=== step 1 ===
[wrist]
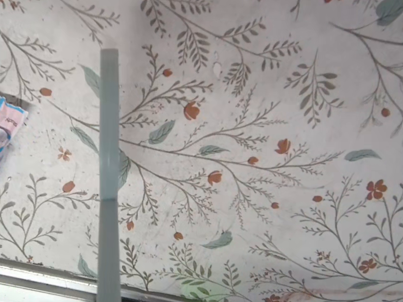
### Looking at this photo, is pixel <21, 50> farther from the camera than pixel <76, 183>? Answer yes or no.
no

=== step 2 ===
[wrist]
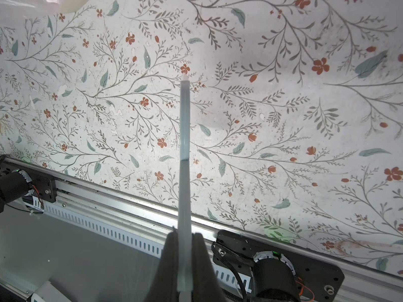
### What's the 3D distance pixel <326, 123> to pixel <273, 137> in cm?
about 6.6 centimeters

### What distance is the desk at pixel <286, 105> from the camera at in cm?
about 24.6 centimeters

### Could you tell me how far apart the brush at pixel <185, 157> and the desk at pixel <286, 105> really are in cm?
about 18.3 centimeters

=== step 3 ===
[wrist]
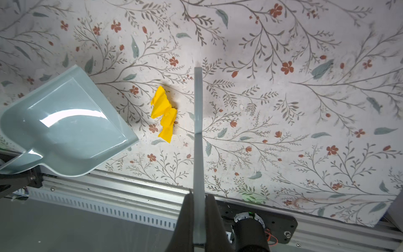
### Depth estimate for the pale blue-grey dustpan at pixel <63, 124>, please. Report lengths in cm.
about 20.5 centimeters

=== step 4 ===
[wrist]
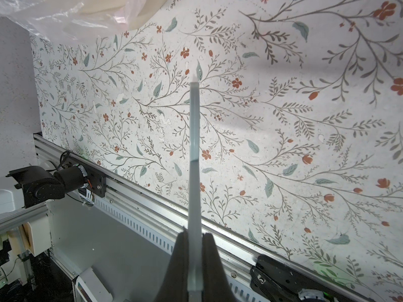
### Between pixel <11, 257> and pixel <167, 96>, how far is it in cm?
about 133.1 centimeters

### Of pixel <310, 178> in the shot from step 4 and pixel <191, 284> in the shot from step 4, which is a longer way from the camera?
pixel <310, 178> in the shot from step 4

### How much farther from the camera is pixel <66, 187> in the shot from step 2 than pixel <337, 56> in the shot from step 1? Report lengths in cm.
12.2 centimeters

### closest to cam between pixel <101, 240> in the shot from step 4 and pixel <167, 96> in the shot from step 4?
pixel <167, 96> in the shot from step 4

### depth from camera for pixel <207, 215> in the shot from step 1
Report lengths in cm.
about 27.8 centimeters

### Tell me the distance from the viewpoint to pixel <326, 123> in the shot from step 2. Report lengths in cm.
about 24.3 centimeters

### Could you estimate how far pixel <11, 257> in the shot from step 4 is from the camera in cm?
about 91.7 centimeters

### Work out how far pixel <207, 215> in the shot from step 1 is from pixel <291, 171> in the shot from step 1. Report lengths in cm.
about 7.5 centimeters

